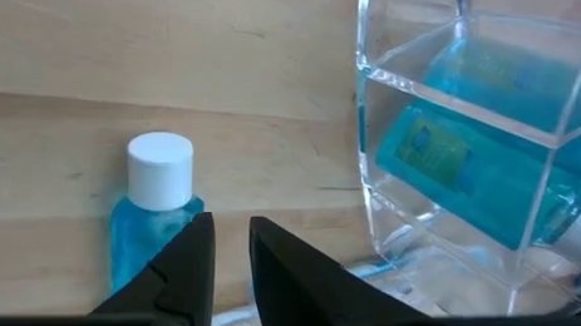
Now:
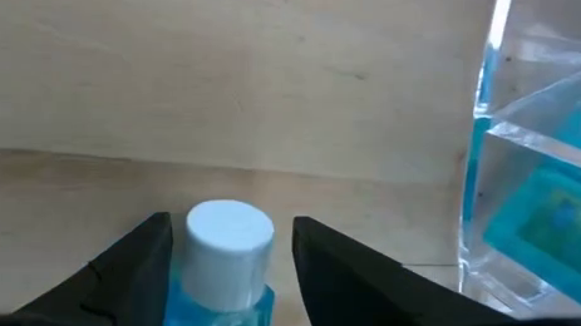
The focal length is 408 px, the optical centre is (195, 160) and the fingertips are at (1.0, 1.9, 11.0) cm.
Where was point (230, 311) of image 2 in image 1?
[166, 210]
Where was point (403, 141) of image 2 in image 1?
[302, 85]
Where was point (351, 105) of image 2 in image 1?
[256, 57]
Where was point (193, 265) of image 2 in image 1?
[137, 179]
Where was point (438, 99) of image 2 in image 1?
[327, 51]
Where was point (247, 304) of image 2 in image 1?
[177, 205]
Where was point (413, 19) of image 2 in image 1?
out of view
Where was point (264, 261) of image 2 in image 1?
[186, 169]
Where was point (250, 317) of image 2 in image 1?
[179, 217]
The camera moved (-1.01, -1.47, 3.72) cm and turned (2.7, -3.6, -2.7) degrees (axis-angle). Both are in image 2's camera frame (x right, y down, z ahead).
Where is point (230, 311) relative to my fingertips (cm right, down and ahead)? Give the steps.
In image 1: (166, 210)
Lens distortion: small
Corrected for the turn = (166, 210) rotated by (-2.7, 3.6, 2.7) degrees = (189, 229)
Disparity in y = 229 - 311 = -82 px
Pixels from centre = 229 - 160 = 69 px
Depth = (focal length · move down - pixels from centre · move ahead) / disparity = (408 · (-1.47) - 69 · 3.72) / (-82) = (-599.76 - 256.68) / (-82) = -856.44 / (-82) = 10.4 cm
Right of the camera = (x - centre x) · depth / focal length = (230 - 195) · 10.4 / 408 = 0.9 cm
Down from the camera = (y - centre y) · depth / focal length = (311 - 160) · 10.4 / 408 = 3.8 cm
From the fingertips = (right, down, depth) - fingertips = (0.9, 3.8, 10.4) - (1.0, 1.9, 11.0) = (-0.1, 1.9, -0.6) cm
Between the fingers? maybe
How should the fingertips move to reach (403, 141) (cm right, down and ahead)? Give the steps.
In image 1: (302, 85)
Lens distortion: small
Corrected for the turn = (302, 85) rotated by (-2.7, 3.6, 2.7) degrees = (332, 109)
Disparity in x = 332 - 403 = -71 px
Pixels from centre = 332 - 195 = 137 px
Depth = (focal length · move right - pixels from centre · move ahead) / disparity = (408 · (-1.01) - 137 · 3.72) / (-71) = (-412.08 - 509.64) / (-71) = -921.72 / (-71) = 13.0 cm
Right of the camera = (x - centre x) · depth / focal length = (403 - 195) · 13.0 / 408 = 6.6 cm
Down from the camera = (y - centre y) · depth / focal length = (141 - 160) · 13.0 / 408 = -0.6 cm
From the fingertips = (right, down, depth) - fingertips = (6.6, -0.6, 13.0) - (1.0, 1.9, 11.0) = (5.6, -2.5, 2.0) cm
Between the fingers? no
